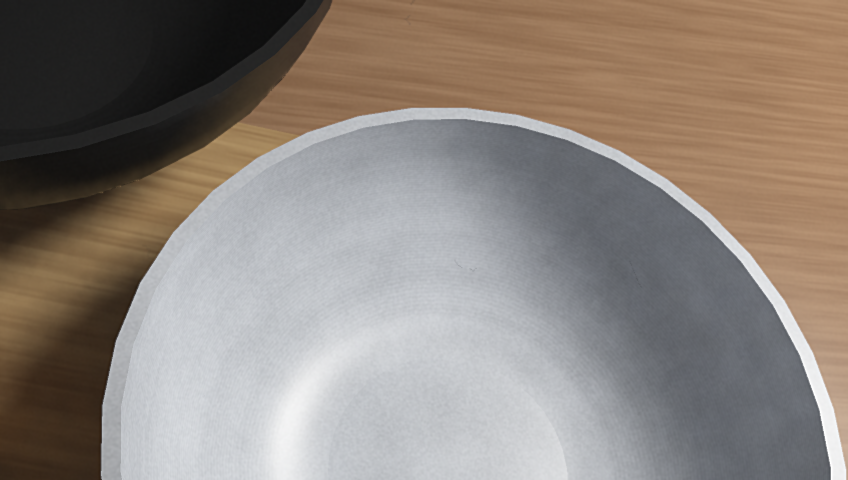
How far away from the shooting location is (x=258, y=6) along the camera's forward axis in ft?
0.784

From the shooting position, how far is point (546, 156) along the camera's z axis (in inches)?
8.16

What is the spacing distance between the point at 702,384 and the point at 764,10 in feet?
0.493

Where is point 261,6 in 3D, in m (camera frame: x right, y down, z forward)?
(-0.041, -0.059, 0.238)

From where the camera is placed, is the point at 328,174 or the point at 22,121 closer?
the point at 328,174

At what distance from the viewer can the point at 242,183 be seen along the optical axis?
0.183m

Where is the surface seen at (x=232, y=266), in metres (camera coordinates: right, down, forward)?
(-0.039, 0.005, 0.192)

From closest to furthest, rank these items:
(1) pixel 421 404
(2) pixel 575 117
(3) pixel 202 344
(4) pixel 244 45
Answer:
(3) pixel 202 344
(1) pixel 421 404
(4) pixel 244 45
(2) pixel 575 117

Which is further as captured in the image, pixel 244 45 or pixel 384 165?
pixel 244 45

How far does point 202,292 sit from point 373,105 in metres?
0.087

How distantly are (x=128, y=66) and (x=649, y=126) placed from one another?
143mm

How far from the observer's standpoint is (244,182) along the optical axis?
0.600ft

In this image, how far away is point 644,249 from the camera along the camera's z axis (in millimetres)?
210

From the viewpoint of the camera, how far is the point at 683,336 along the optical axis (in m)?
0.208

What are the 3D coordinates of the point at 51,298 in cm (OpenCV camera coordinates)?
(-8.3, 1.3, 21.0)

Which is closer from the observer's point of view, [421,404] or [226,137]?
[421,404]

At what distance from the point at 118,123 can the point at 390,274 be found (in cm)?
7.4

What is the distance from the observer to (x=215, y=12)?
0.247 metres

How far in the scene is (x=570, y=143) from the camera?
203 mm

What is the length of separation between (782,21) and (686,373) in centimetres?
14.7

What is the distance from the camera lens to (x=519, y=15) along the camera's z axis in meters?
0.280

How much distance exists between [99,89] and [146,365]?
9.3 centimetres

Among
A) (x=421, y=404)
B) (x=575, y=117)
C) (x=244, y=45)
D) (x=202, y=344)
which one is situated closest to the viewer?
(x=202, y=344)
